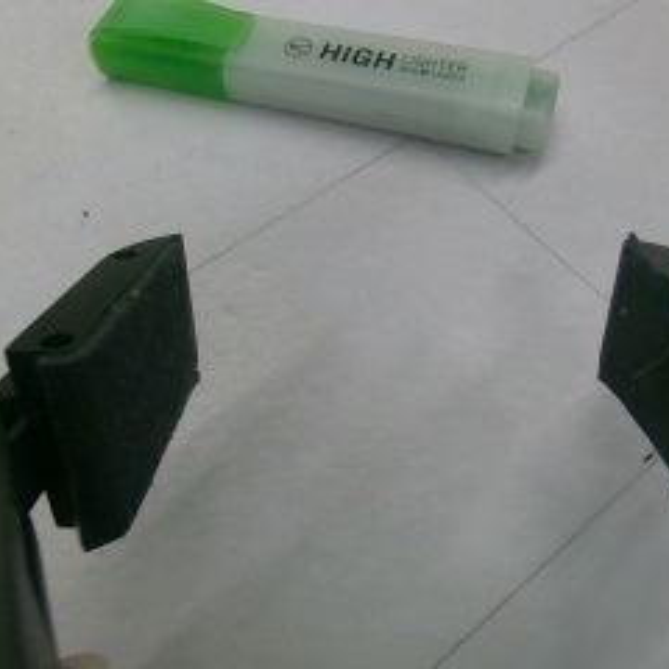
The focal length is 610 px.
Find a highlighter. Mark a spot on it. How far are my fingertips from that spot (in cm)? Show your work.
Where the fingertips would meet: at (386, 308), depth ≈ 10.8 cm
Highlighter: at (464, 96), depth ≈ 14.1 cm
Ahead = object depth - fingertip depth = 14.1 - 10.8 = 3.3 cm
Right of the fingertips ≈ 2.0 cm
Down from the fingertips ≈ -5.1 cm
Straight-line distance = √(ahead² + right² + down²) = √(3.3² + 2.0² + (-5.1)²) = 6.4 cm
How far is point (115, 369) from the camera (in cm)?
7.7
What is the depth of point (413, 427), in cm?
12.0
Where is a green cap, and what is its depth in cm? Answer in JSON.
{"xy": [160, 40], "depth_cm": 15.4}
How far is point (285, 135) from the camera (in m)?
0.157
